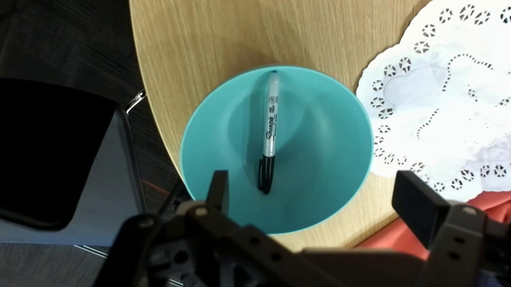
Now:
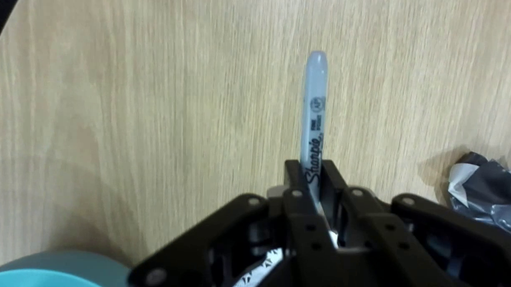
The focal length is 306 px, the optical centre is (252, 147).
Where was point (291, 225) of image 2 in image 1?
on the gripper
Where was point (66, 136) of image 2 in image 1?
out of view
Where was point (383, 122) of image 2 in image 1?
out of view
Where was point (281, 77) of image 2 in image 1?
out of view
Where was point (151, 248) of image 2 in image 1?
[316, 64]
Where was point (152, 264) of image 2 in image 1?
on the gripper
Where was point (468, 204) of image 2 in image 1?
out of view
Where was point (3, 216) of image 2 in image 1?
[183, 66]
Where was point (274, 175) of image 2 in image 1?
out of view
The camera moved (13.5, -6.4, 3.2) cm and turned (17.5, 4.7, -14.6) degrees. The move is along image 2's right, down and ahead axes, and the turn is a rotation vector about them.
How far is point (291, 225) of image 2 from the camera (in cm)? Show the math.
Match in image 1: it moves with the camera, so can't triangulate
Depth ≈ 9.8 cm
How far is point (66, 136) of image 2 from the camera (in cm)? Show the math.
Match in image 1: out of view, so can't triangulate
Depth ≈ 25.2 cm
